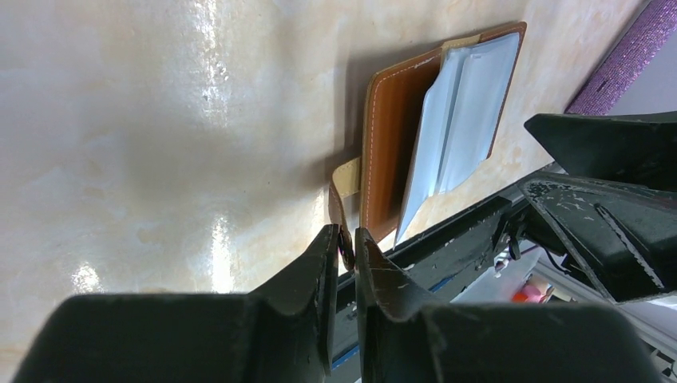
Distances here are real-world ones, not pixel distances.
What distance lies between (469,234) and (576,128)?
0.175 meters

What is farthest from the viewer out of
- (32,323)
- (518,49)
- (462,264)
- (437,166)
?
(462,264)

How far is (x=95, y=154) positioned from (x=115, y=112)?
0.014 metres

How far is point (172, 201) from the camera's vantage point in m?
0.120

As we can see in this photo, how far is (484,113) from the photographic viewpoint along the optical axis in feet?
0.752

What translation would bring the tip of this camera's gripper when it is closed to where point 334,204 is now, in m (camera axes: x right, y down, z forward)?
(-0.005, -0.013, 0.026)

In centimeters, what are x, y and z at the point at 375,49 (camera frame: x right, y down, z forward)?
(1.4, -6.3, 15.2)

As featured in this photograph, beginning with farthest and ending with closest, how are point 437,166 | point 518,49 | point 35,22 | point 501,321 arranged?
point 518,49, point 437,166, point 35,22, point 501,321

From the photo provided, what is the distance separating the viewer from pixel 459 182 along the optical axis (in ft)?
0.824

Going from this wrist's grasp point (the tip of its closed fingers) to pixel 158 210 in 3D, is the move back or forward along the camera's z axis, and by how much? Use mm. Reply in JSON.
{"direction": "back", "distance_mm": 31}

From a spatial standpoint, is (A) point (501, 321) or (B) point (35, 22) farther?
(B) point (35, 22)

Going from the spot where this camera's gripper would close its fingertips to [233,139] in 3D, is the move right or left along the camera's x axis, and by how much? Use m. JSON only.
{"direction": "left", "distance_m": 0.040}

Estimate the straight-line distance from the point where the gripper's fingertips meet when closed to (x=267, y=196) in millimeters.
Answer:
37

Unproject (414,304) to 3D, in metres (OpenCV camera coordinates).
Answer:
(0.014, 0.023, 0.069)

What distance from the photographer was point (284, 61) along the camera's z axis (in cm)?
12.5

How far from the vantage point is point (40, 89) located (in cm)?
8.3

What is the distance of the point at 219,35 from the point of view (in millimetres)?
105

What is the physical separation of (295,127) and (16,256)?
97mm

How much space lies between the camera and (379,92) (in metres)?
0.151

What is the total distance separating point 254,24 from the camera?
0.111 m

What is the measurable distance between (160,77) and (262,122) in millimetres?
39

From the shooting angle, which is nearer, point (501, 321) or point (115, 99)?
point (501, 321)

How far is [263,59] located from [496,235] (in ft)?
1.287

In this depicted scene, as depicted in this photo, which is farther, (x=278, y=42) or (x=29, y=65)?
(x=278, y=42)

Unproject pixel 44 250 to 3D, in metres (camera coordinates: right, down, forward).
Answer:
(-0.088, 0.017, 0.100)

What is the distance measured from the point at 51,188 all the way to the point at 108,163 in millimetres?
15

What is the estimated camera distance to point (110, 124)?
96mm
